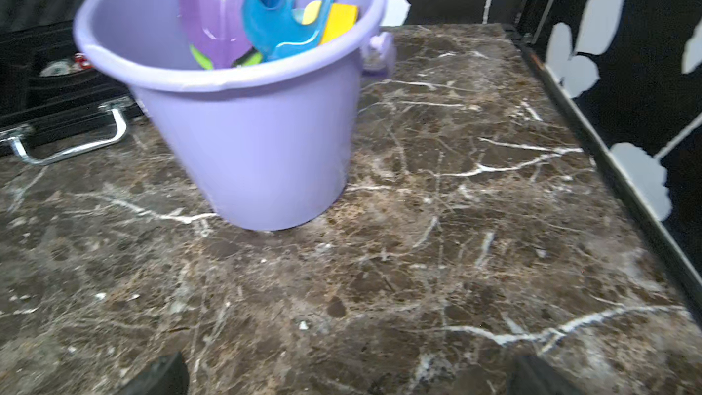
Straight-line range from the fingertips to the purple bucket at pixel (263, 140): 6.1 inches.
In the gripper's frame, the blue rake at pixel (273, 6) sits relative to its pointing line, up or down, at 3.3 inches up.
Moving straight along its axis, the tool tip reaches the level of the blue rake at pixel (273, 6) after 10.9 inches.
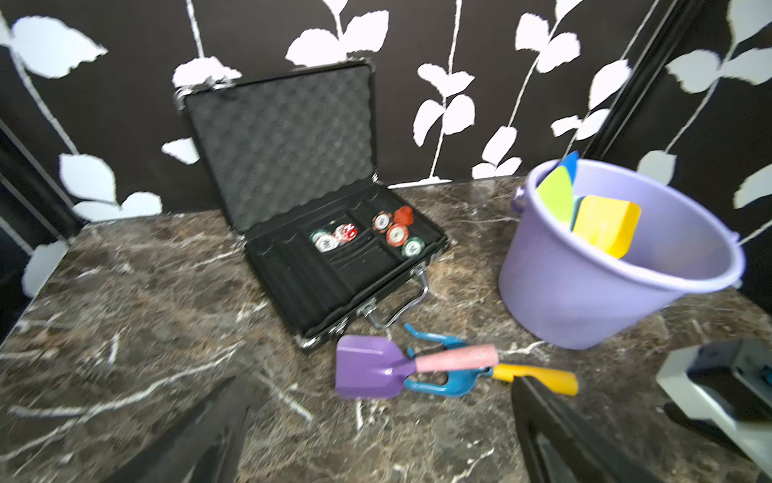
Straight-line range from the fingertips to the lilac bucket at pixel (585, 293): 11.9 inches.
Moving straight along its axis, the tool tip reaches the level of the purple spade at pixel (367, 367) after 6.6 inches.
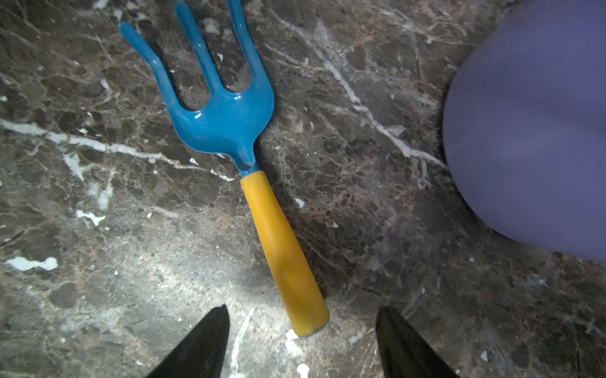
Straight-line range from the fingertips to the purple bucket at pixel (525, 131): 5.2 inches.
